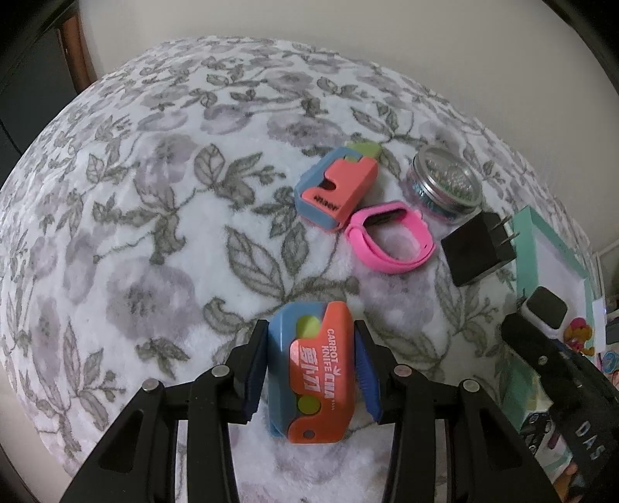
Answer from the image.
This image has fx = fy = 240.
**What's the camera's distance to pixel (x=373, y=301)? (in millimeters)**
148

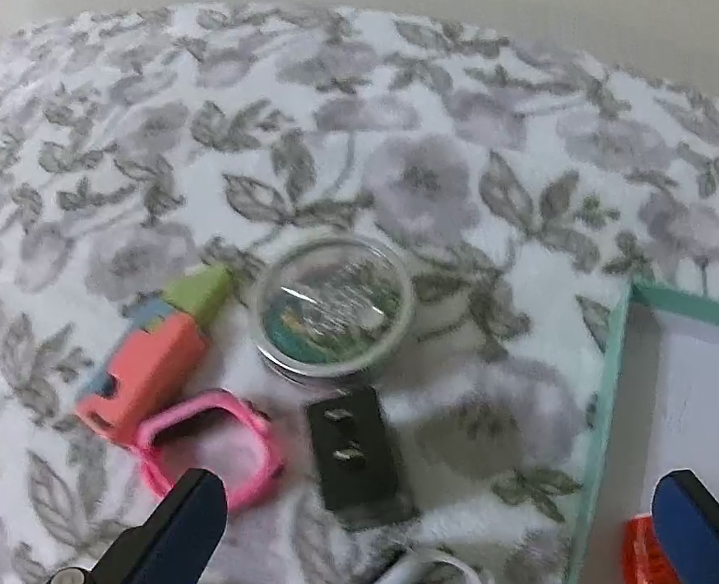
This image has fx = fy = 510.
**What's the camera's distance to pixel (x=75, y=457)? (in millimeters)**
215

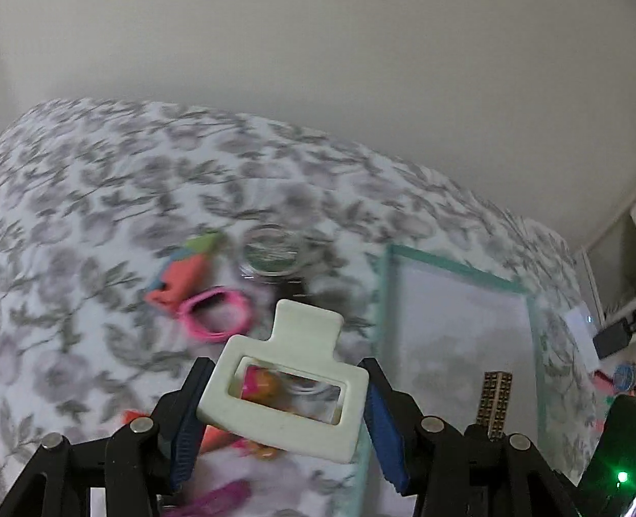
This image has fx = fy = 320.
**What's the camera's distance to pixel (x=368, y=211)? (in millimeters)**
409

